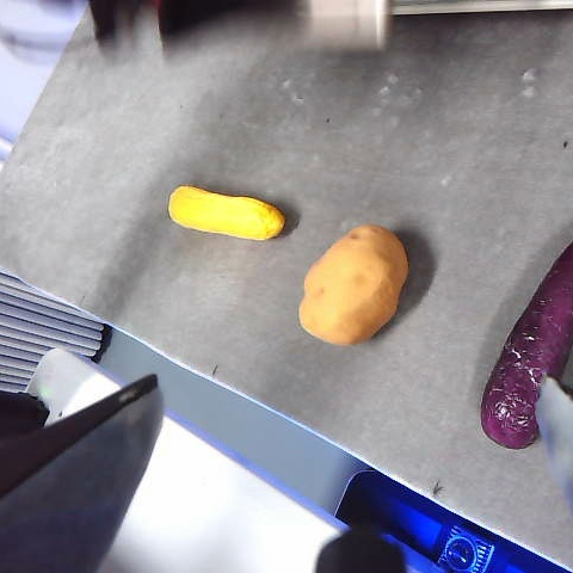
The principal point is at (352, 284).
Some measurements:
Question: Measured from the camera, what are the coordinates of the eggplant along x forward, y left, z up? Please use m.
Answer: 0.307, -0.107, -0.032

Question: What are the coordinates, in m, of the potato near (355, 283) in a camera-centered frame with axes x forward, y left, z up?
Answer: 0.360, -0.002, 0.001

